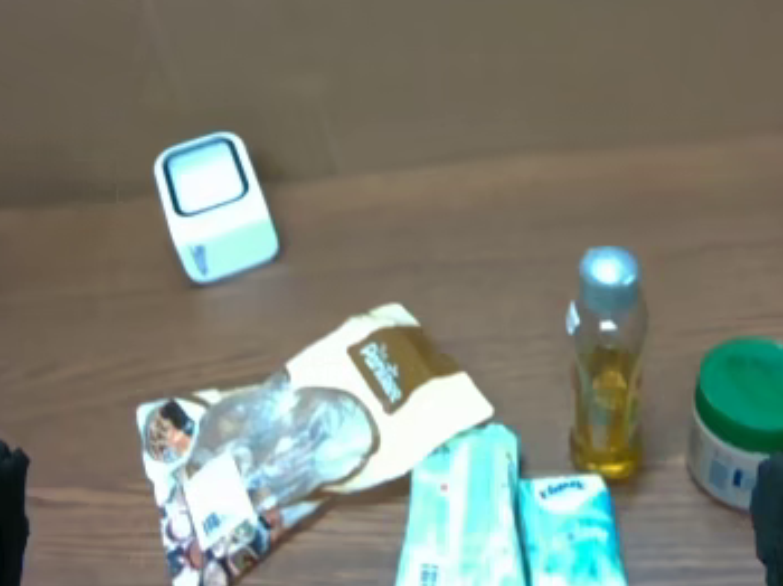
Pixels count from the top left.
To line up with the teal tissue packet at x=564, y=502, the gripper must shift right.
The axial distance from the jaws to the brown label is 0.363 metres.
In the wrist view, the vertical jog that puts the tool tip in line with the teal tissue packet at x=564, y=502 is 0.263 metres down.
